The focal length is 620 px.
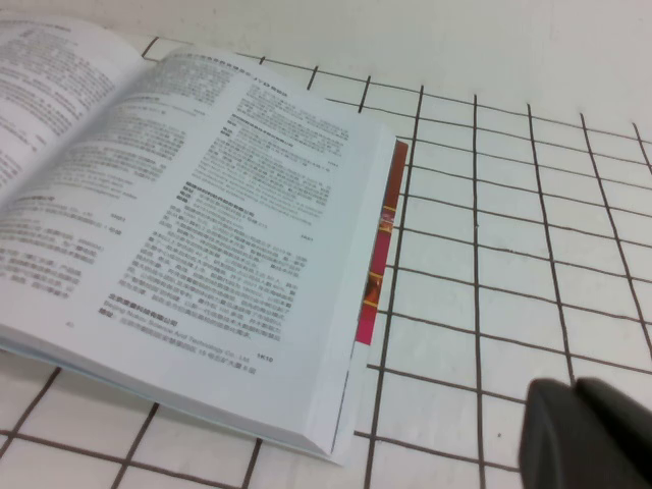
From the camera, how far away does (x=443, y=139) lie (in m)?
0.50

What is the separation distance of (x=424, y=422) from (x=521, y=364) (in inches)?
2.76

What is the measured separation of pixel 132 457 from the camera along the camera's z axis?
0.847 ft

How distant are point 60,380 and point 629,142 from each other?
479 mm

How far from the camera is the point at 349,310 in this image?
0.32m

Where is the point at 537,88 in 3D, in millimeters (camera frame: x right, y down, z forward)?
(189, -150, 551)

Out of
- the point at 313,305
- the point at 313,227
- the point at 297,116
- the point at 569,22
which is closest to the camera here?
the point at 313,305

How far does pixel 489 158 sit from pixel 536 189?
46 mm

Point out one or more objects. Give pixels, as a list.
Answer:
- book (184, 203)

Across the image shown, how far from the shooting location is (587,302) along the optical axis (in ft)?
1.22

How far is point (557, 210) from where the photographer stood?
0.44 meters

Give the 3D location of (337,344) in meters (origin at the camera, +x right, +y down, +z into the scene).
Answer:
(0.007, 0.043, 0.302)

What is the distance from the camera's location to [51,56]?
484mm

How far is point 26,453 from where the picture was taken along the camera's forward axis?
0.832ft

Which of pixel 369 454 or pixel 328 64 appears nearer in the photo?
pixel 369 454

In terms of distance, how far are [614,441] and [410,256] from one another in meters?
0.29

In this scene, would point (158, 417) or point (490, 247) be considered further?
point (490, 247)

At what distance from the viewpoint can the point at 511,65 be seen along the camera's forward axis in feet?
1.78
